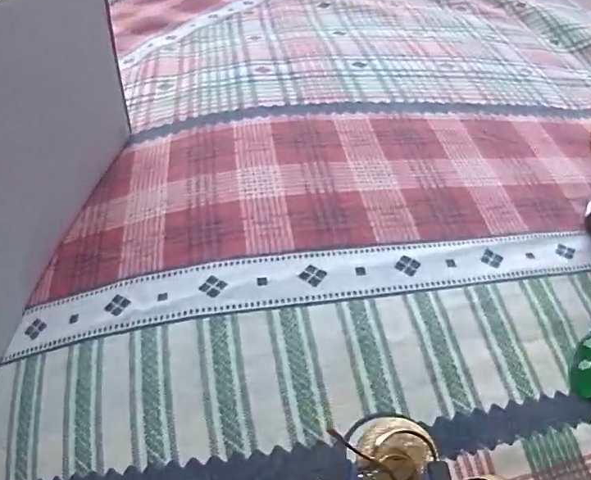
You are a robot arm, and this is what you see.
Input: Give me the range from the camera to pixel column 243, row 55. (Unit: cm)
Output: Roughly 27.3 cm from the viewpoint.
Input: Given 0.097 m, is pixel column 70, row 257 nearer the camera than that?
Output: no
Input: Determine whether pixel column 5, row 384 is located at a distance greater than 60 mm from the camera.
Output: yes
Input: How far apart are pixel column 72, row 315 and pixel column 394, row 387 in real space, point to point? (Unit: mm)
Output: About 104 mm, straight-line.
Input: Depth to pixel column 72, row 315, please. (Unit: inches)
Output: About 6.0 in.
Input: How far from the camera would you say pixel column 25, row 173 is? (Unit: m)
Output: Depth: 0.152 m.
